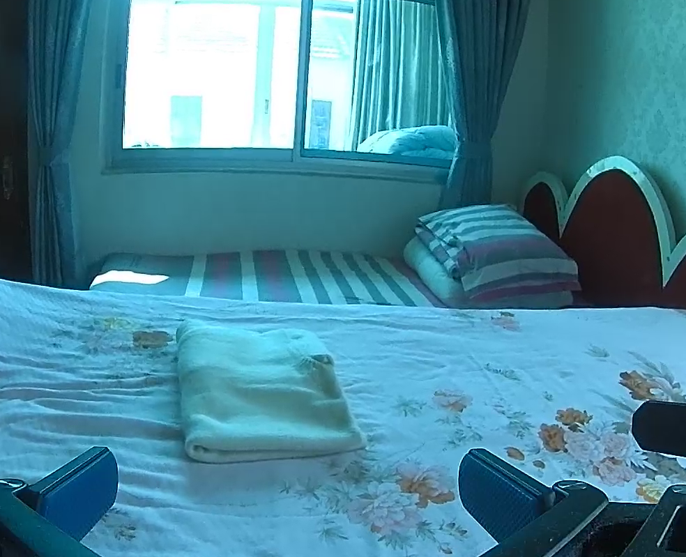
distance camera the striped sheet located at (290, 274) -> 6.9 feet.
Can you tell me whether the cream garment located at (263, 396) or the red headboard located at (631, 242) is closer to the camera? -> The cream garment.
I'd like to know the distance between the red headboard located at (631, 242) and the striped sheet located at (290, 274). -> 4.5 feet.
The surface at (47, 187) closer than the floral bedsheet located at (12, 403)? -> Nope.
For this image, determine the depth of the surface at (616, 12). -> 5.9 feet.
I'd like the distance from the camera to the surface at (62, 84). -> 6.1 feet.
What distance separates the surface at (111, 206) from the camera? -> 7.2 feet.
